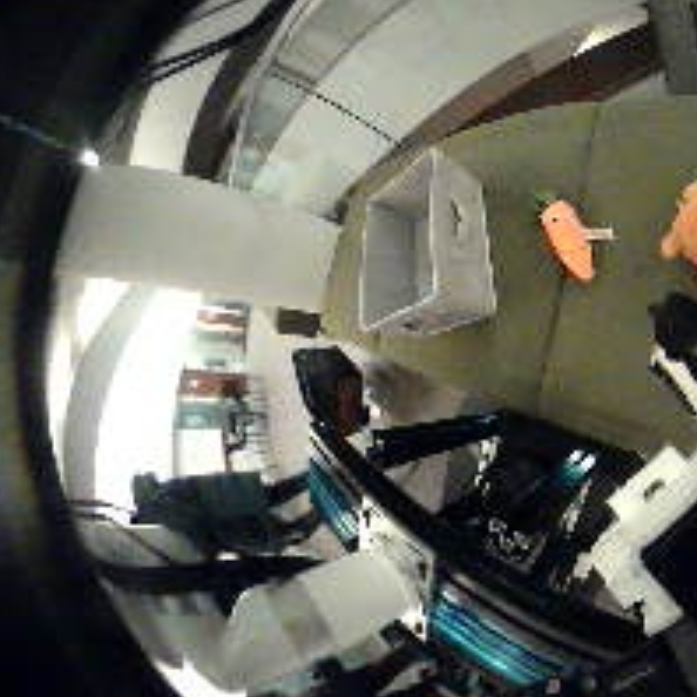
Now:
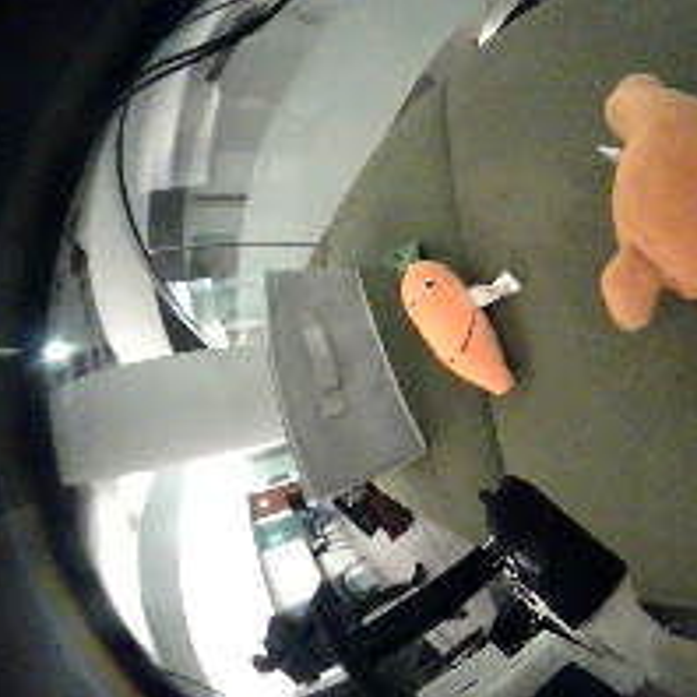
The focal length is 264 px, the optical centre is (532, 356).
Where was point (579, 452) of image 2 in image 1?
[611, 323]
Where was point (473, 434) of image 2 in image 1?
[538, 311]
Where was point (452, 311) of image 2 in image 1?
[571, 234]
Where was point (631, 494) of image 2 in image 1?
[632, 351]
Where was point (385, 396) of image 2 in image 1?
[483, 268]
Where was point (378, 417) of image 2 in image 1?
[477, 277]
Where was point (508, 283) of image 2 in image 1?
[607, 233]
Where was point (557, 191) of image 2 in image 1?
[645, 206]
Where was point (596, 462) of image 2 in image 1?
[619, 330]
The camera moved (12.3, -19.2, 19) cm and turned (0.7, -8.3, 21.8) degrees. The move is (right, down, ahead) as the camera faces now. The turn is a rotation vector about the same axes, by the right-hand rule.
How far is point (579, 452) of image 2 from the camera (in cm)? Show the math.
Same point in image 1: (611, 323)
Lens distortion: small
With the camera's turn undone = (611, 323) rotated by (-0.7, 8.3, -21.8) degrees = (635, 289)
Parallax in y = 289 - 452 = -163 px
Pixels from centre = 289 - 356 = -67 px
Depth = (focal length * move down - pixels from centre * move ahead) / parallax = (264 * (-19.2) - (-67) * 19) / (-163) = (-5068.8 - (-1273)) / (-163) = -3795.8 / (-163) = 23.3 cm
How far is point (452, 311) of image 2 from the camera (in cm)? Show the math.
Same point in image 1: (571, 234)
Lens distortion: too large to triangulate
Estimated depth: about 22.2 cm
